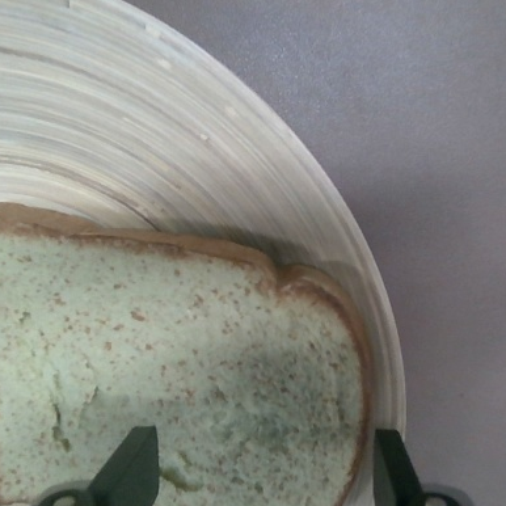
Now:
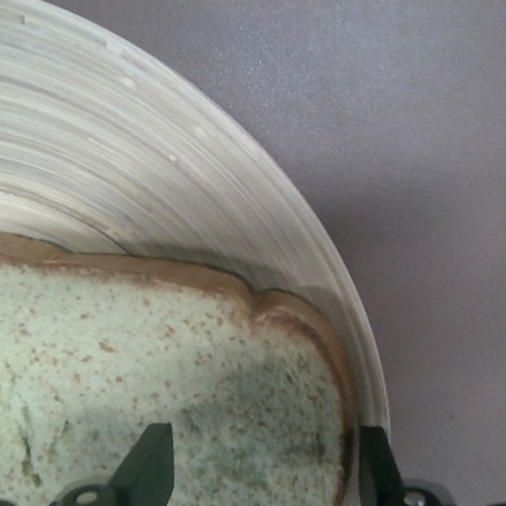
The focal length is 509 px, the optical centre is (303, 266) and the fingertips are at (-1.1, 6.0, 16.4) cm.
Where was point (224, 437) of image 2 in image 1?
[248, 403]
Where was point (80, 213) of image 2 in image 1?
[113, 190]
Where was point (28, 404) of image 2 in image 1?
[60, 371]
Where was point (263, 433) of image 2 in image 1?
[285, 399]
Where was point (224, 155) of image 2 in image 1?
[253, 134]
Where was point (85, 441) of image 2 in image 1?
[115, 406]
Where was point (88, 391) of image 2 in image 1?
[118, 358]
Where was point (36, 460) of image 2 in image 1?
[66, 426]
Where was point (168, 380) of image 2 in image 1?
[196, 348]
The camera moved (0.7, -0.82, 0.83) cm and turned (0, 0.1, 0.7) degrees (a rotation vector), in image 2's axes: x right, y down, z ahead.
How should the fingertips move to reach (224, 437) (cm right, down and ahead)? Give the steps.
Match in image 1: (248, 403)
Lens distortion: small
Without the rotation = (248, 403) rotated by (0, -0.1, -0.7) degrees = (249, 404)
Shift in y = 404 − 437 = -33 px
Pixels from centre = 404 − 266 = 138 px
Depth = (focal length × move down − pixels from centre × move ahead) ÷ shift = (509 × (-0.82) − 138 × 0.83) ÷ (-33) = (-417.38 − 114.54) ÷ (-33) = -531.92 ÷ (-33) = 16.1 cm
Right of the camera = (x − centre x) × depth ÷ focal length = (224 − 303) × 16.1 ÷ 509 = -2.5 cm
Down from the camera = (y − centre y) × depth ÷ focal length = (437 − 266) × 16.1 ÷ 509 = 5.4 cm
Offset = (right, down, depth) − fingertips = (-2.5, 5.4, 16.1) − (-1.1, 6.0, 16.4) = (-1.4, -0.6, -0.3) cm
If I closed now, would that point be between the fingertips? yes
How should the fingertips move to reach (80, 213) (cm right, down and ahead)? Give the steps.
Match in image 1: (113, 190)
Lens distortion: small
Without the rotation = (113, 190) rotated by (0, -0.1, -0.7) degrees = (111, 192)
Shift in x = 111 − 80 = 31 px
Pixels from centre = 111 − 303 = -192 px
Depth = (focal length × move right − pixels from centre × move ahead) ÷ shift = (509 × 0.7 − (-192) × 0.83) ÷ 31 = (356.3 − (-159.36)) ÷ 31 = 515.66 ÷ 31 = 16.6 cm
Right of the camera = (x − centre x) × depth ÷ focal length = (80 − 303) × 16.6 ÷ 509 = -7.3 cm
Down from the camera = (y − centre y) × depth ÷ focal length = (213 − 266) × 16.6 ÷ 509 = -1.7 cm
Offset = (right, down, depth) − fingertips = (-7.3, -1.7, 16.6) − (-1.1, 6.0, 16.4) = (-6.2, -7.7, 0.2) cm
If I closed now, would that point be between the fingertips? no
